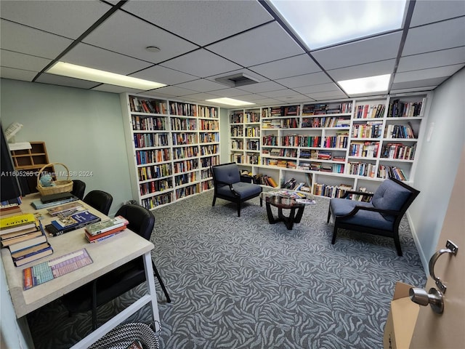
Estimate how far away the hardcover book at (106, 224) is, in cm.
144.6
